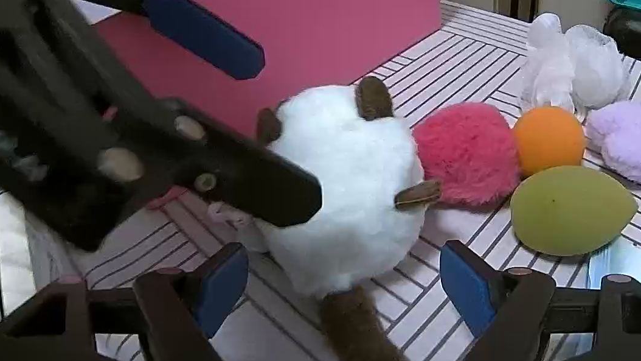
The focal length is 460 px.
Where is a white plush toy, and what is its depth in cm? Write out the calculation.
Pixel: (340, 132)
Endpoints: (284, 269), (438, 186)
Size in pixels = √((438 - 284)² + (269 - 186)²) = 175 px
Actual size ≈ 6.6 cm
Distance = focal length · actual size / size in pixels = 460 · 6.6 / 175 = 17.3 cm
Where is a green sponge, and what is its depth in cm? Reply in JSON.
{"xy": [566, 212], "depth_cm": 17.1}
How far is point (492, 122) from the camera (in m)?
0.208
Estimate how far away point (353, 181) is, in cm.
15.8
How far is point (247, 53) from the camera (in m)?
0.190
